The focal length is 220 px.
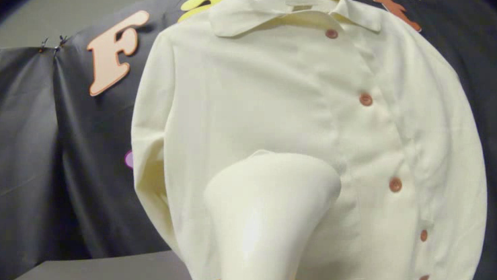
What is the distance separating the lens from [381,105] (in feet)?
0.650

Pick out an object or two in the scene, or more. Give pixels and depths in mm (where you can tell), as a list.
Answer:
- black booth cloth (25, 160)
- garment steamer (263, 235): 105 mm
- cream shirt (307, 141): 200 mm

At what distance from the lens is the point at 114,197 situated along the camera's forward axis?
546mm

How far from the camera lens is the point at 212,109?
0.214 metres

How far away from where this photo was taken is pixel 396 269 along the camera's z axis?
151 millimetres

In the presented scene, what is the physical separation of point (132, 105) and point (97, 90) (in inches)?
6.28

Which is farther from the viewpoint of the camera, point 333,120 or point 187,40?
point 187,40

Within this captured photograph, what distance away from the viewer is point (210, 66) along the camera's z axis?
22.9cm

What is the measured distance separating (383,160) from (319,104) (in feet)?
0.294

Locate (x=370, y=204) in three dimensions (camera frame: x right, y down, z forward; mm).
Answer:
(118, 65, 180)

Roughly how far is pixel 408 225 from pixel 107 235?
2.414ft

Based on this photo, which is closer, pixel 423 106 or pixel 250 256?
pixel 250 256

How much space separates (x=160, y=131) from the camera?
21.1 cm

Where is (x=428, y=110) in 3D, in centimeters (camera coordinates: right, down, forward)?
(19.7, -5.5, 18.6)

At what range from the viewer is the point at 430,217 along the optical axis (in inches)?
6.72

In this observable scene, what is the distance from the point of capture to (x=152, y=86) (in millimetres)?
230

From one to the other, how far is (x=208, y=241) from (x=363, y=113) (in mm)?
209

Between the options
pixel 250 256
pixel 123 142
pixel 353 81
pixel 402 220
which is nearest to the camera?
pixel 250 256
